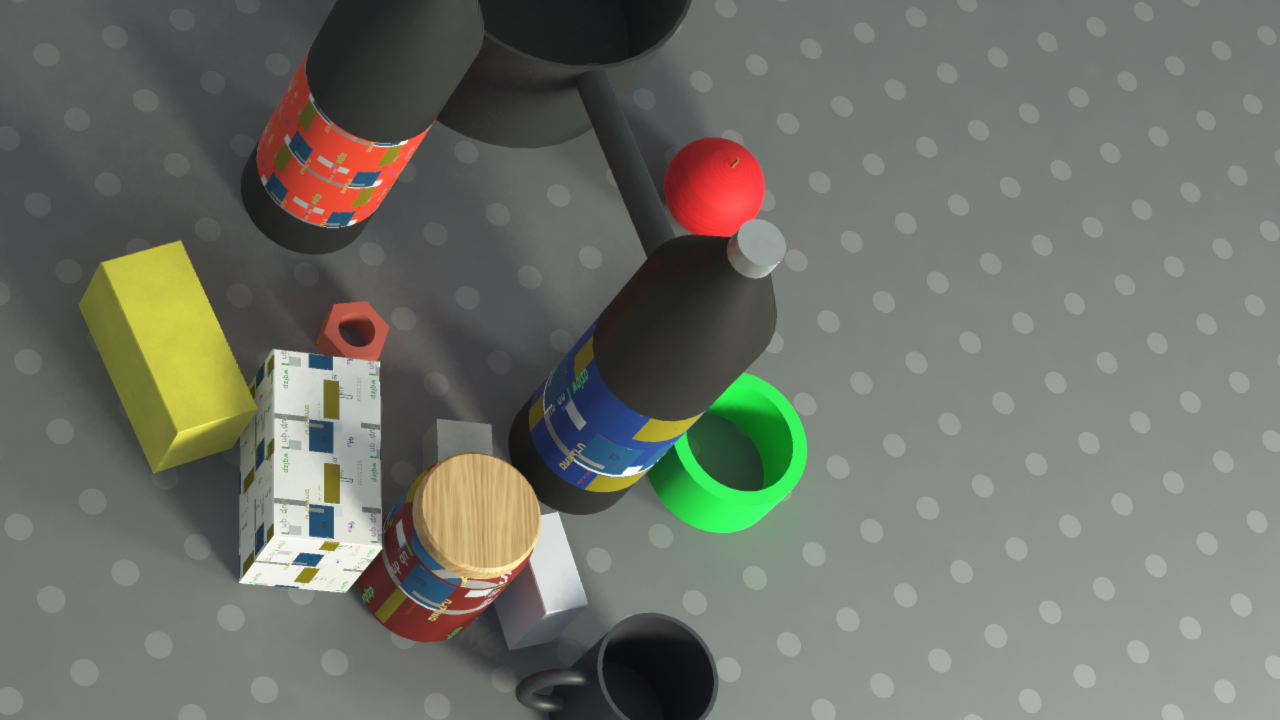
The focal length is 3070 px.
How far is the jar seen at x=451, y=546 located from the spot at x=610, y=714? [centimetres] 15 centimeters.
What's the distance to the spot at x=152, y=365 from the camera position? [centimetres] 185 centimeters.
Measure how far the box seen at x=311, y=472 and the spot at x=35, y=215 are from each other. [centimetres] 26 centimeters.
Estimate the distance from the camera to the box seen at x=311, y=472. [centimetres] 184 centimeters.
I'd like the distance from the camera to the jar seen at x=451, y=546. [centimetres] 181 centimeters.
What distance separates the spot at x=610, y=714 from the camera? [centimetres] 185 centimeters.
For this image, determine the depth of the spot at x=35, y=215. [centimetres] 194 centimeters.
